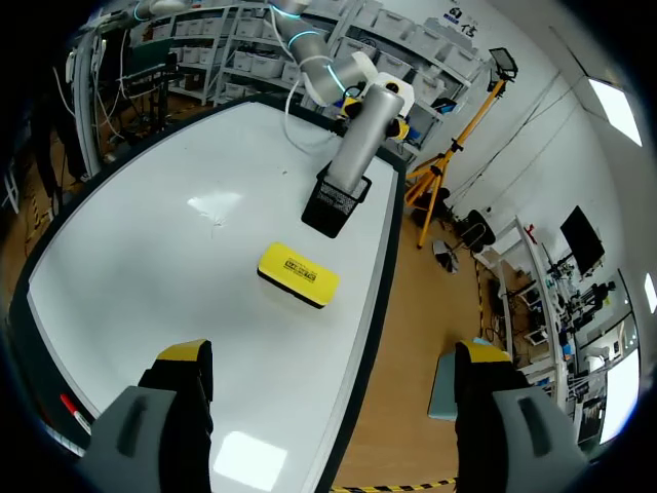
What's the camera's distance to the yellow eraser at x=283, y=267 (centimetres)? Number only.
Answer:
28.3
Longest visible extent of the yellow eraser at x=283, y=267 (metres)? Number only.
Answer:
0.108
